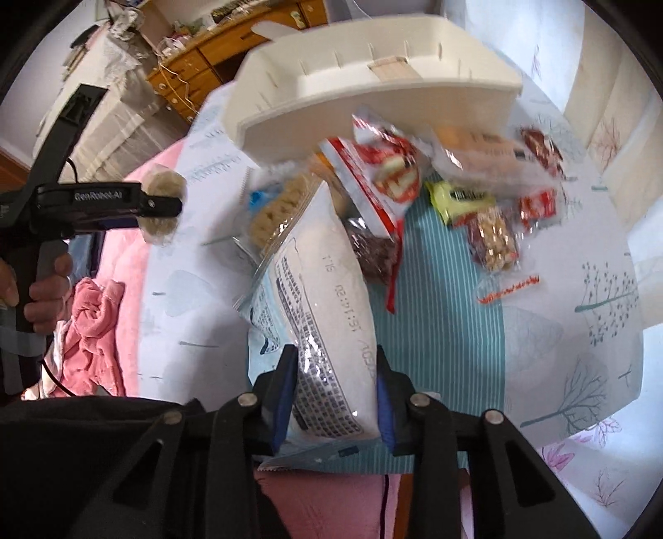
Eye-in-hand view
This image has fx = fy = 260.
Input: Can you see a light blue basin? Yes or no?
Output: no
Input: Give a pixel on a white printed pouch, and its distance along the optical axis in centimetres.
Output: column 327, row 315, 11.0 cm
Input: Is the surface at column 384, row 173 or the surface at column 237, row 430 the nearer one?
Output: Checking the surface at column 384, row 173 against the surface at column 237, row 430, the one with less depth is the surface at column 237, row 430.
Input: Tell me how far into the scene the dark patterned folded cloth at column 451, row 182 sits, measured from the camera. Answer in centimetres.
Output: The camera can't see the dark patterned folded cloth from here.
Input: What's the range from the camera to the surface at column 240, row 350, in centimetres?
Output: The range from the camera to the surface at column 240, row 350 is 23.7 cm.
